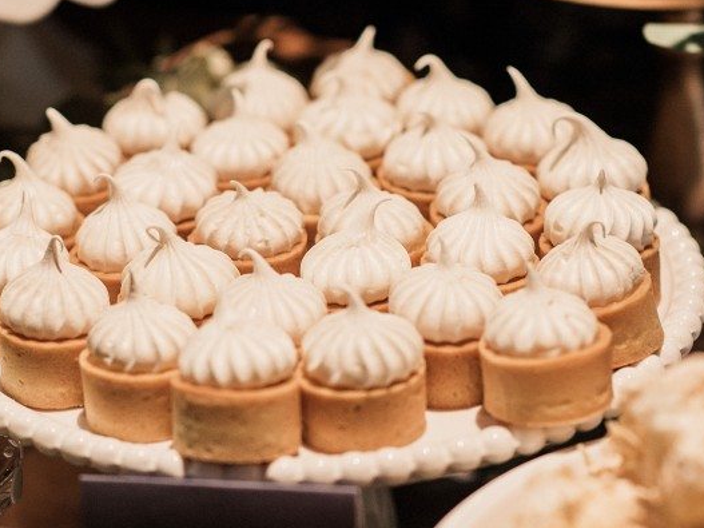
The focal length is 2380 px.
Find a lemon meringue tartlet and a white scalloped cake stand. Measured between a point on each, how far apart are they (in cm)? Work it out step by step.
Lemon meringue tartlet: at (48, 330), depth ≈ 86.0 cm
White scalloped cake stand: at (307, 465), depth ≈ 82.6 cm
Offset in the image plane ≈ 10.5 cm
Depth offset = 86.0 − 82.6 = 3.4 cm
Total distance = √(offset in the image plane² + depth offset²) = √(10.5² + 3.4²) = 11.0 cm
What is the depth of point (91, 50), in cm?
122.9
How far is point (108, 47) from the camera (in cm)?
123.5
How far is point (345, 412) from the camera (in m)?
0.823
